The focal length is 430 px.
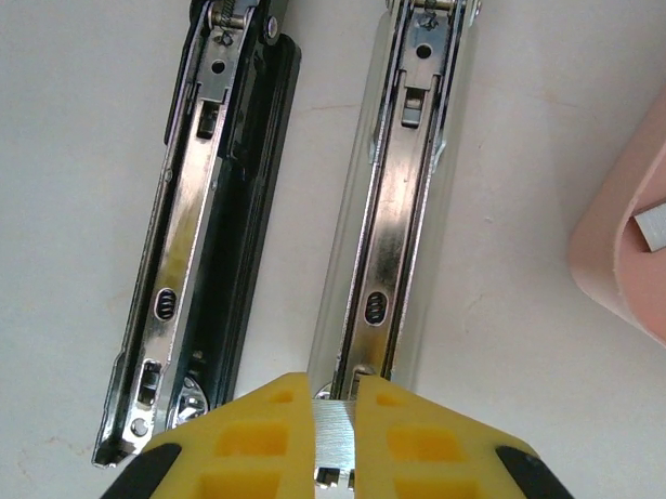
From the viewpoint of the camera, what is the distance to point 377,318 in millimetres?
114

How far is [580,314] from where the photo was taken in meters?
0.134

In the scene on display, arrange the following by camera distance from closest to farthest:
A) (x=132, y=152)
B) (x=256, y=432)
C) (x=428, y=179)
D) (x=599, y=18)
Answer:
(x=256, y=432) < (x=428, y=179) < (x=599, y=18) < (x=132, y=152)

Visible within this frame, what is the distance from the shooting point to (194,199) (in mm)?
123

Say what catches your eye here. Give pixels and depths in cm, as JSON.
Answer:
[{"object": "small grey staple strip", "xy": [334, 448], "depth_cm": 11.0}]

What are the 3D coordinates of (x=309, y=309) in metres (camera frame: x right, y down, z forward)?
(-0.008, 0.020, 0.147)

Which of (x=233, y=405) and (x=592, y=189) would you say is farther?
(x=592, y=189)

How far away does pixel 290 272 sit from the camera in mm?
148

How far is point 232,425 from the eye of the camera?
0.233 feet

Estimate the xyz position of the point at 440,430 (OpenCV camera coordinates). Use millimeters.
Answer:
(18, 30, 71)

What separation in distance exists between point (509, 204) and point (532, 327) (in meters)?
0.040

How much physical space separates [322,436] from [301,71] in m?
0.117

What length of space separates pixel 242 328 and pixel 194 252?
0.036 metres

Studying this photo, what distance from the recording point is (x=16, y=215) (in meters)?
0.164

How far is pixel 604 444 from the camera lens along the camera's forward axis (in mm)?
133

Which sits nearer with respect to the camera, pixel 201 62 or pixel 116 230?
pixel 201 62

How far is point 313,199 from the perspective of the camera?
0.147m

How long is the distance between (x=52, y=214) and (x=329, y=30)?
0.410ft
